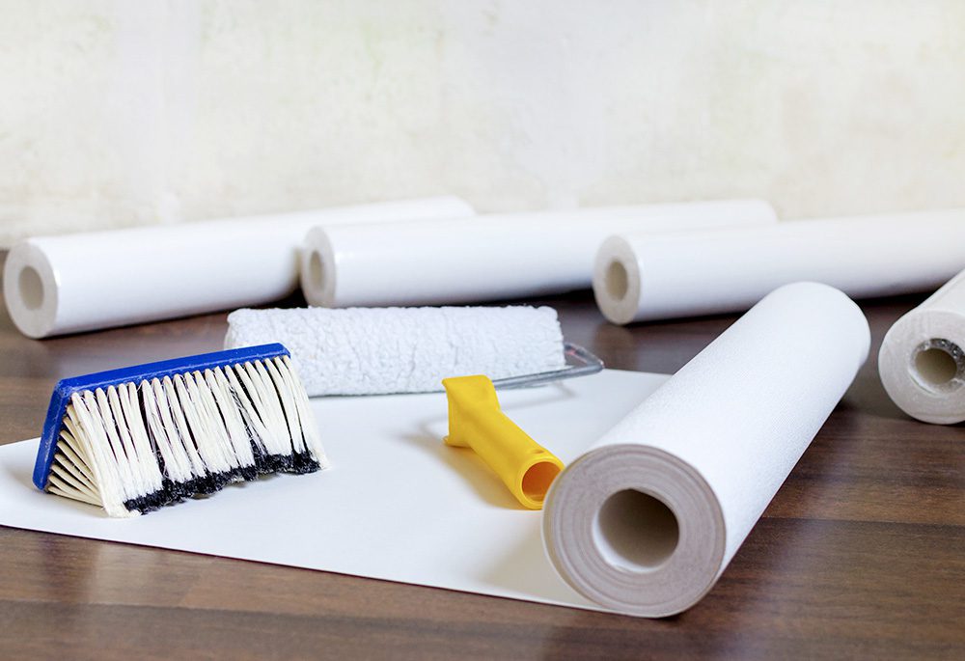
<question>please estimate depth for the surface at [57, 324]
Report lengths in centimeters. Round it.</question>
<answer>137 cm</answer>
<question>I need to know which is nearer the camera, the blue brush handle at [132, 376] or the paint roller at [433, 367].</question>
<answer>The blue brush handle</answer>
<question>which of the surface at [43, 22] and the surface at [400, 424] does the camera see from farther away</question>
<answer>The surface at [43, 22]</answer>
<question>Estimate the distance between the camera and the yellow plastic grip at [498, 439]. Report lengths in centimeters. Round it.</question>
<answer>100 cm</answer>
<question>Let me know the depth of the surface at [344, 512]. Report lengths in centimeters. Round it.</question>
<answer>95 cm</answer>
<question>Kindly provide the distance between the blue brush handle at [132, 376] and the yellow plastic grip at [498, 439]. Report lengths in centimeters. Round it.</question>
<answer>22 cm</answer>
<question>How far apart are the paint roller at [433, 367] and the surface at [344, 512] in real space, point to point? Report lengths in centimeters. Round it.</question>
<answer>25 cm</answer>
